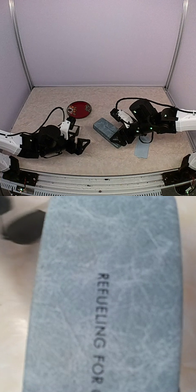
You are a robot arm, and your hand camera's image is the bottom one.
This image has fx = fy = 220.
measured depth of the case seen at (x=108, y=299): 8.8 cm.
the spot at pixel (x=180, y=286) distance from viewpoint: 8.8 cm.
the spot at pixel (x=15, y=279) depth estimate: 27.9 cm.
